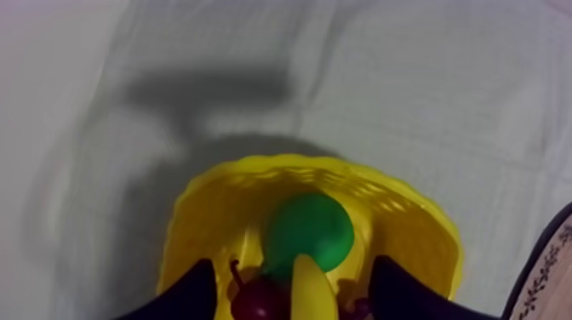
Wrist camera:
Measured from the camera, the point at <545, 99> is 11 in away.
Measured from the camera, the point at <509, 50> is 11 in away.
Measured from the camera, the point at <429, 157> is 12 in away.
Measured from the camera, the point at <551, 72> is 11 in away.
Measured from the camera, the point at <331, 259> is 9 in away.
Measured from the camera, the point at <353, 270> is 11 in away.
